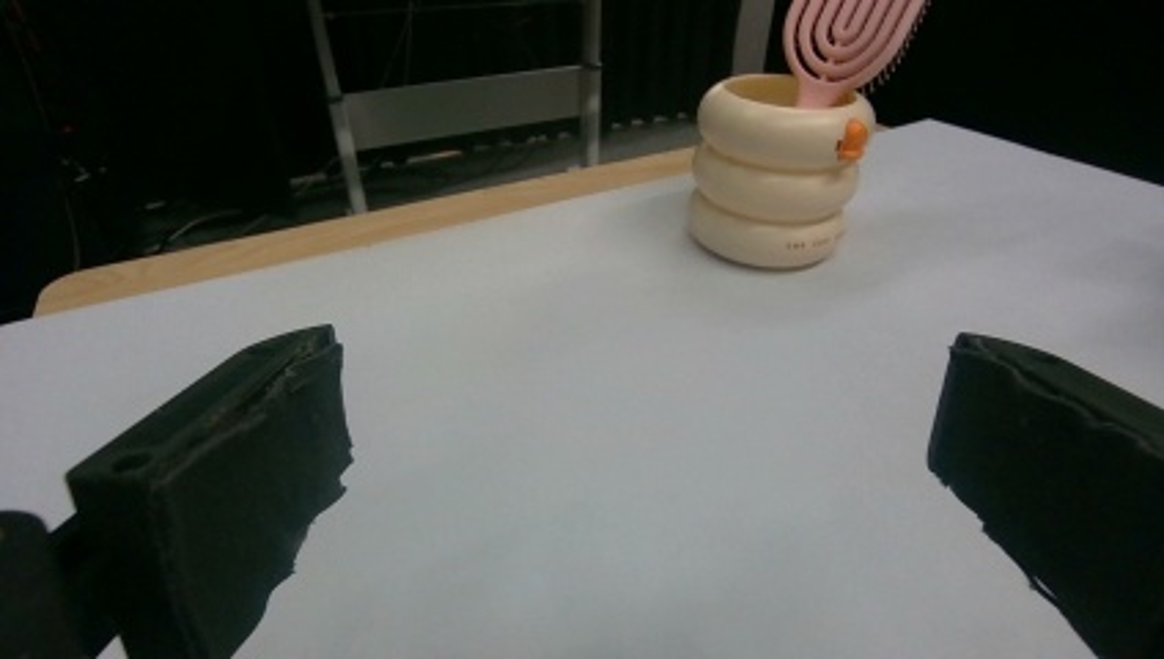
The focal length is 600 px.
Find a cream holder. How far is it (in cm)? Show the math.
Position in the image: (778, 155)
Opposite edges: (697, 152), (851, 192)
Apparent span = √((851 - 697)² + (192 - 152)²) = 159 px
Actual span ≈ 9.4 cm
Distance from the camera = focal length · actual span / apparent span = 600 · 9.4 / 159 = 35.5 cm
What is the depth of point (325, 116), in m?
1.720
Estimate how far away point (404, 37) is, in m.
1.772
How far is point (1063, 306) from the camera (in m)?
0.348
